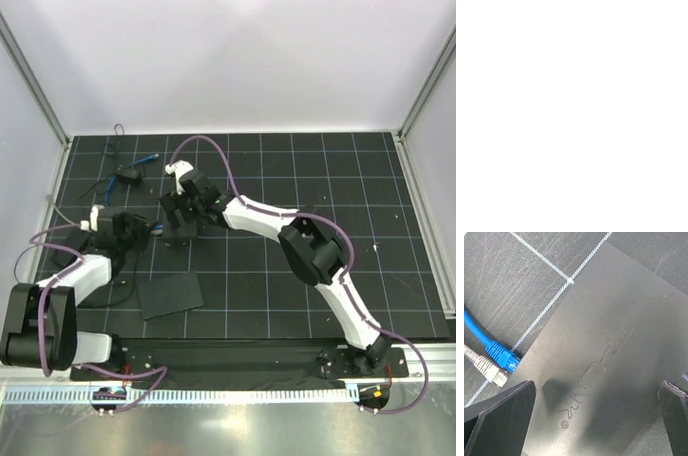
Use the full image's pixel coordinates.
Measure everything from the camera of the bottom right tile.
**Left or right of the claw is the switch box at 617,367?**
right

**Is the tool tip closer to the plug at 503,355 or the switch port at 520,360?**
the switch port

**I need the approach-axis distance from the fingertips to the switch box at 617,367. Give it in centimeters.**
1.5 centimetres

